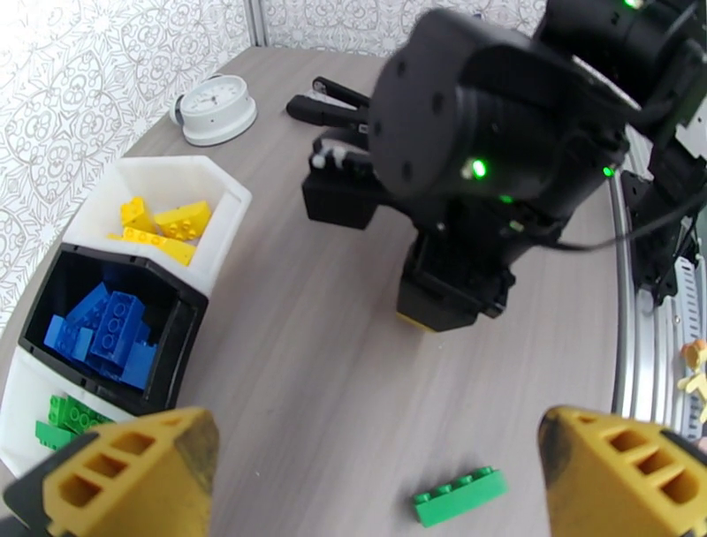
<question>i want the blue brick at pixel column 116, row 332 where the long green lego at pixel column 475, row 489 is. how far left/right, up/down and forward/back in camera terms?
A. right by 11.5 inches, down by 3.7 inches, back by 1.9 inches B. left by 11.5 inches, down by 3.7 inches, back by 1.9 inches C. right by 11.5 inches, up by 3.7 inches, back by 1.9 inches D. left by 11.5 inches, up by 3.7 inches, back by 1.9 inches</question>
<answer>A</answer>
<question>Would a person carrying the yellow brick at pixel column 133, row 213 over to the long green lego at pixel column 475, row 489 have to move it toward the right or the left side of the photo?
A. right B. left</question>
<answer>A</answer>
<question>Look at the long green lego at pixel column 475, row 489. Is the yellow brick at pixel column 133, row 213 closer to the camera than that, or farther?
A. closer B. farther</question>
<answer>B</answer>
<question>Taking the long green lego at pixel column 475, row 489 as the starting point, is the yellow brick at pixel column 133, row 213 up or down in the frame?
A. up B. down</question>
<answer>A</answer>
